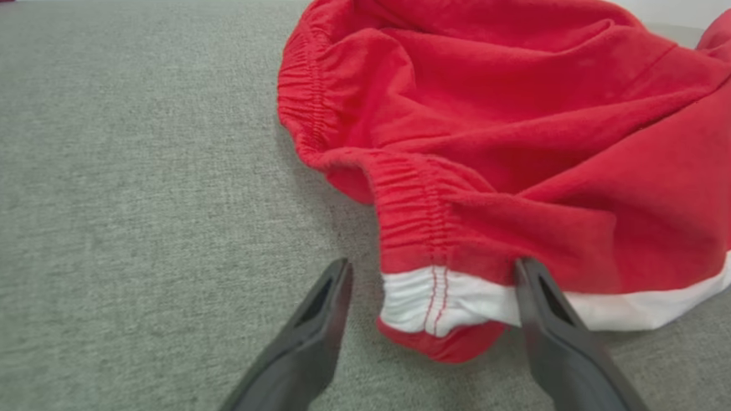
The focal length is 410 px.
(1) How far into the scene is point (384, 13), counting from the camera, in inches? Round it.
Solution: About 8 in.
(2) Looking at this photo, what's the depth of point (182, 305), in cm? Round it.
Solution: About 13 cm.
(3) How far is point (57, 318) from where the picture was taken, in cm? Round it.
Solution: About 12 cm.
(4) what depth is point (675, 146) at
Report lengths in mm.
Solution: About 125 mm.
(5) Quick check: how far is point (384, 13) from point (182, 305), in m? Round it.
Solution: About 0.16 m.
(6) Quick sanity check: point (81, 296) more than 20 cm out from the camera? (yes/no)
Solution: No.
